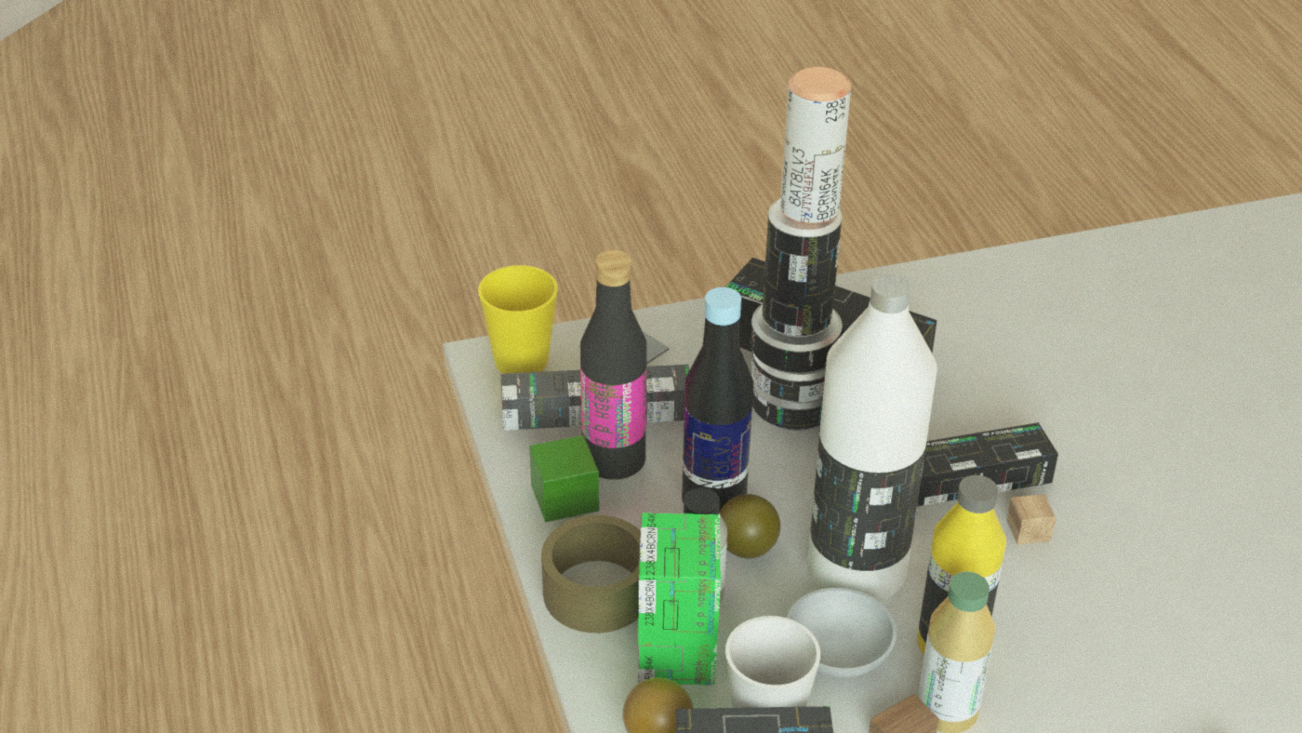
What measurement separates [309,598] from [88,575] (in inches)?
14.27

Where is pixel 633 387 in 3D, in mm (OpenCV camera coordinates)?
(-15, 19, 1584)

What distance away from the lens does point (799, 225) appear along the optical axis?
5.161ft

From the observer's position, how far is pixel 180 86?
3.997m

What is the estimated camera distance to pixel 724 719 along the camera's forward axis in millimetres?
1337

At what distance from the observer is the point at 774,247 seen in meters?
1.593

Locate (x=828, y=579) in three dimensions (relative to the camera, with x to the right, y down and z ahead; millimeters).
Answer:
(153, 185, 1529)

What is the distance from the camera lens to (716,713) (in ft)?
4.403

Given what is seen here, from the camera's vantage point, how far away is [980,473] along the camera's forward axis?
5.302ft

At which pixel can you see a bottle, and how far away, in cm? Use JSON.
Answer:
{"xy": [718, 405], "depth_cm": 152.0}

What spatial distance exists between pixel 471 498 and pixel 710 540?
1.610 m

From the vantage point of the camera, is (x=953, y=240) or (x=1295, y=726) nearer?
(x=1295, y=726)

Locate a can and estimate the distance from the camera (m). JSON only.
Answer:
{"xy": [815, 145], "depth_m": 1.516}

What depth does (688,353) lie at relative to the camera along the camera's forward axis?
1793mm

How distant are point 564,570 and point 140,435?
1.739 metres

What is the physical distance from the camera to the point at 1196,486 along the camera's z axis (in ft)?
5.412

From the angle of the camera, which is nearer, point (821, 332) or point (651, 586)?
point (651, 586)

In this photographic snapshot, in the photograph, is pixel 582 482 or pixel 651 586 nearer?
pixel 651 586

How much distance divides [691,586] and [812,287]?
34.8 cm
